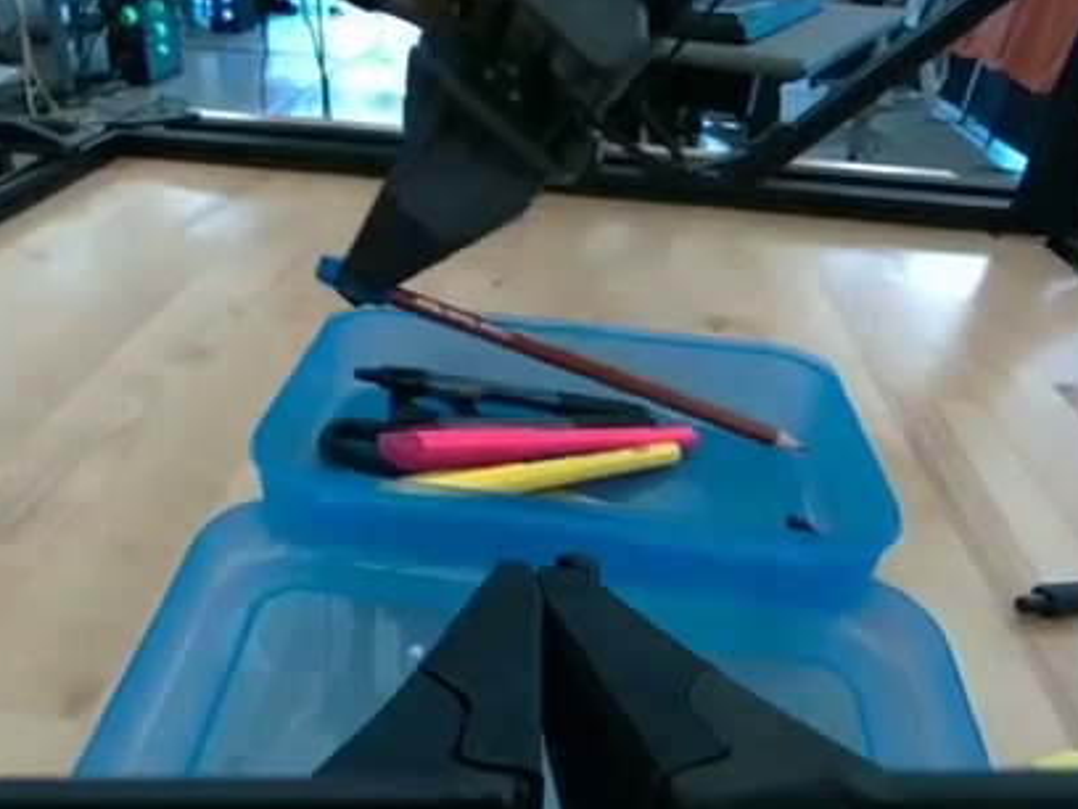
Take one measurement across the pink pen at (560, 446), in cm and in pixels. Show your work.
True span ~ 13.3 cm
Opposite edges: (379, 451), (693, 443)
Apparent span = sqrt((693 - 379)**2 + (451 - 443)**2) = 314 px
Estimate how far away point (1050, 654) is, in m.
0.274
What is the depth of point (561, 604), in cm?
9.2
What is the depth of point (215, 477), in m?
0.346
